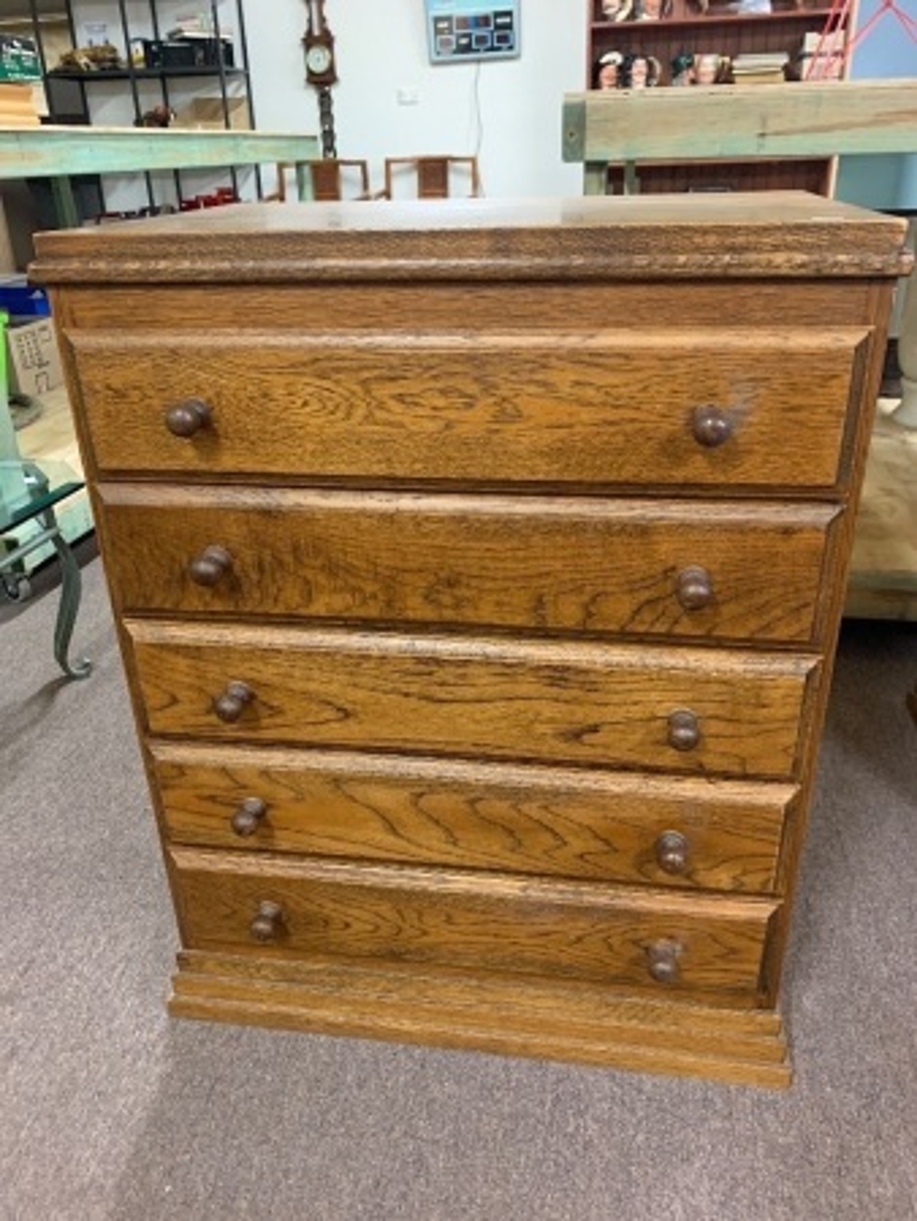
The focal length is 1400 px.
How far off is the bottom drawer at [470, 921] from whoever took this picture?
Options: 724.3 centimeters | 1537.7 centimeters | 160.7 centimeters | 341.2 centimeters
160.7 centimeters
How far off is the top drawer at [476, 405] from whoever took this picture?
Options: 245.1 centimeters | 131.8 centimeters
131.8 centimeters
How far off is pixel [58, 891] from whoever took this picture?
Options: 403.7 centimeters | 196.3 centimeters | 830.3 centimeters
196.3 centimeters
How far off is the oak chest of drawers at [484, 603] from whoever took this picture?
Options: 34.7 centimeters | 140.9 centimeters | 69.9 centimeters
140.9 centimeters
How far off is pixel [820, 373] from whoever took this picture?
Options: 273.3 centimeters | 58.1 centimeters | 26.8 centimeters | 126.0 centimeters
126.0 centimeters
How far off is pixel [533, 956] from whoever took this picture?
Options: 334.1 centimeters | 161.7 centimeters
161.7 centimeters
